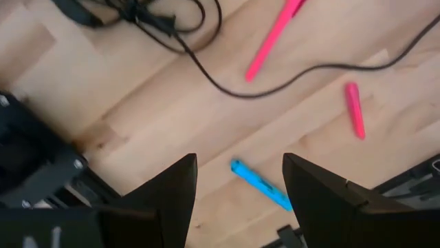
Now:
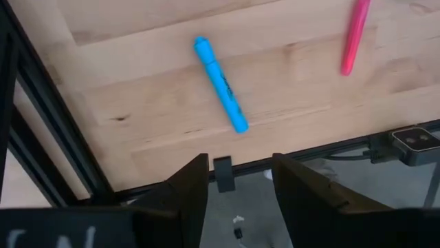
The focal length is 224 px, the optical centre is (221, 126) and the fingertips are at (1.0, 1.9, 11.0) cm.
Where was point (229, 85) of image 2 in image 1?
[268, 184]
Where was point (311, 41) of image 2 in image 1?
[320, 127]
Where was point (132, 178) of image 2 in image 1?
out of view
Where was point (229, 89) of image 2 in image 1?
[269, 186]
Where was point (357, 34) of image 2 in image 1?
[357, 107]
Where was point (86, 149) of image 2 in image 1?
out of view
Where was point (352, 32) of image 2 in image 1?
[352, 107]
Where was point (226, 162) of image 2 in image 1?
[288, 229]
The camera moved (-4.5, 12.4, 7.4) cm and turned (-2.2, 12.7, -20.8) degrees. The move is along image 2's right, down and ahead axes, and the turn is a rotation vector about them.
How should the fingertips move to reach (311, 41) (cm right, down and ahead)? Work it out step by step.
In image 1: (320, 127)
Lens distortion: small
Without the rotation = (320, 127) rotated by (2.2, -12.7, 20.8) degrees = (261, 143)
Parallax in y = 143 - 41 = 102 px
Pixels from centre = 143 - 126 = 17 px
Depth = (focal length · move down - pixels from centre · move ahead) / parallax = (224 · 12.4 - 17 · 7.4) / 102 = (2777.6 - 125.8) / 102 = 2651.8 / 102 = 26.0 cm
Right of the camera = (x - centre x) · depth / focal length = (311 - 221) · 26.0 / 224 = 10.4 cm
Down from the camera = (y - centre y) · depth / focal length = (41 - 126) · 26.0 / 224 = -9.9 cm
Offset = (right, down, depth) - fingertips = (10.4, -9.9, 26.0) - (1.0, 1.9, 11.0) = (9.4, -11.8, 15.0) cm
Between the fingers? no
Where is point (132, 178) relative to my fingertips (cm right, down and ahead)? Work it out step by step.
In image 1: out of view, so can't triangulate
Depth ≈ 32.0 cm
Right of the camera ≈ -12.9 cm
Down from the camera ≈ 7.5 cm
Offset = (right, down, depth) - fingertips = (-12.9, 7.5, 32.0) - (1.0, 1.9, 11.0) = (-13.9, 5.6, 21.0) cm
Between the fingers? no
